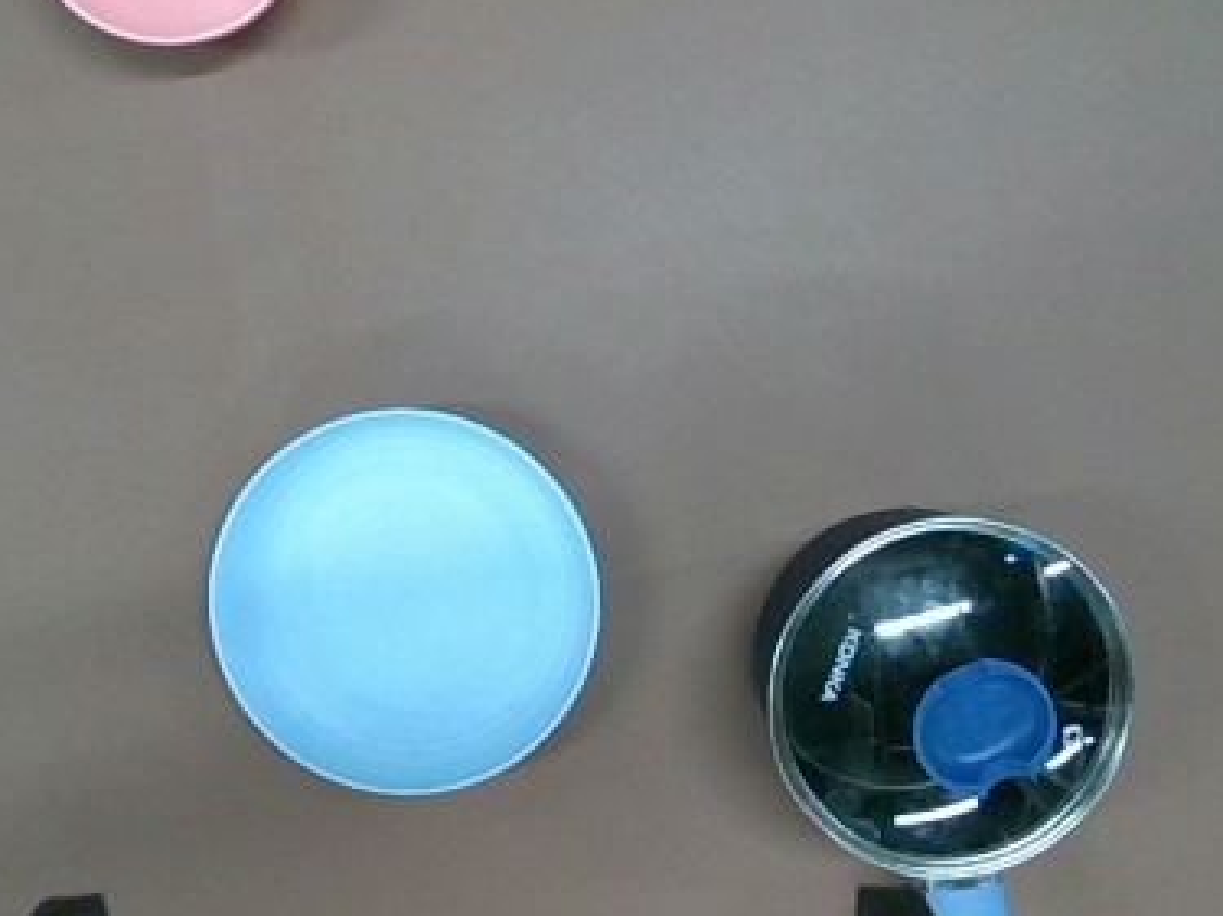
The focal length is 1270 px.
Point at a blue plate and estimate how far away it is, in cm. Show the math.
Position in the image: (406, 565)
Endpoints: (210, 603), (598, 603)
Size in pixels = 598 - 210 = 388 px
Actual size ~ 19.8 cm
Distance = focal length * actual size / size in pixels = 1270 * 19.8 / 388 = 64.8 cm
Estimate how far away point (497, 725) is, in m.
0.657
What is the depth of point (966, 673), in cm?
59.3
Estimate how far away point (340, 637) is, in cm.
66.6
